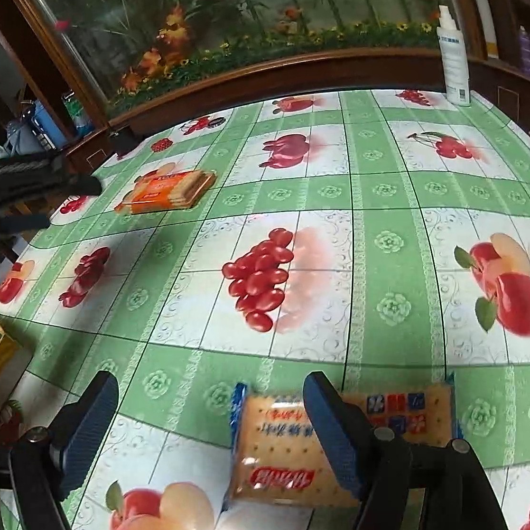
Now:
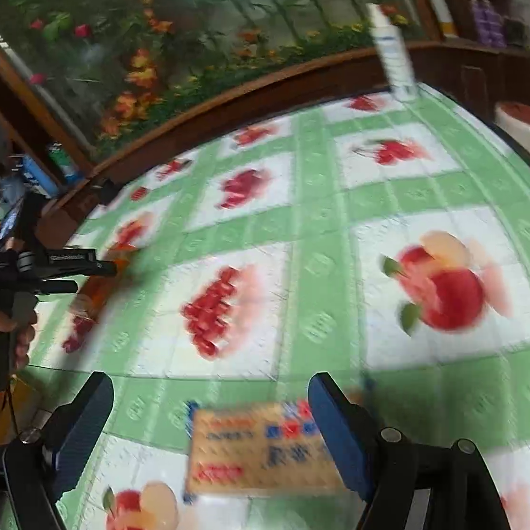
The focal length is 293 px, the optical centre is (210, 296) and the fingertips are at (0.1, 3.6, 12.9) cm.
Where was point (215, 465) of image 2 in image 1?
[273, 467]
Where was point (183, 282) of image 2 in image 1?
[222, 237]
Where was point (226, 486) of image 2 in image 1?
[287, 492]
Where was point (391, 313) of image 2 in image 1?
[468, 305]
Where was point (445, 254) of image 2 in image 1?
[511, 256]
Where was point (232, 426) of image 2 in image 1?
[296, 419]
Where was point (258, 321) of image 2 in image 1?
[323, 293]
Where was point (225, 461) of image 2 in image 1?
[287, 462]
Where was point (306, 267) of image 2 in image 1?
[374, 242]
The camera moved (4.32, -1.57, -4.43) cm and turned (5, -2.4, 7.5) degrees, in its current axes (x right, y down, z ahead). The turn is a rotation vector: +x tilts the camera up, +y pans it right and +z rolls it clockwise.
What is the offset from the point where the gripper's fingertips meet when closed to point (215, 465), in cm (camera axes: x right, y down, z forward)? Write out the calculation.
Match in image 1: (273, 467)
Lens distortion: too large to triangulate
Depth ≈ 14.9 cm
Right of the camera ≈ 0.3 cm
Down from the camera ≈ 9.8 cm
From the fingertips = (right, down, depth) - fingertips = (0.3, 9.8, 14.9) - (0.1, 3.6, 12.9) = (0.2, 6.2, 2.0) cm
Between the fingers? no
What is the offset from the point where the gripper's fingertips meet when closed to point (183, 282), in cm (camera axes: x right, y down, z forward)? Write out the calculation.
Match in image 1: (222, 237)
Lens distortion: small
Corrected for the turn = (222, 237) rotated by (-5, 2.4, -7.5) degrees = (228, 261)
Parallax in x = 228 - 183 = 45 px
Pixels from centre = 228 - 210 = 18 px
Depth = (focal length · move right - pixels from centre · move ahead) / parallax = (293 · 4.32 - 18 · (-4.43)) / 45 = (1265.76 - (-79.74)) / 45 = 1345.5 / 45 = 29.9 cm
Right of the camera = (x - centre x) · depth / focal length = (183 - 210) · 29.9 / 293 = -2.8 cm
Down from the camera = (y - centre y) · depth / focal length = (282 - 296) · 29.9 / 293 = -1.4 cm
From the fingertips = (right, down, depth) - fingertips = (-2.8, -1.4, 29.9) - (0.1, 3.6, 12.9) = (-2.9, -5.0, 17.0) cm
Between the fingers? no
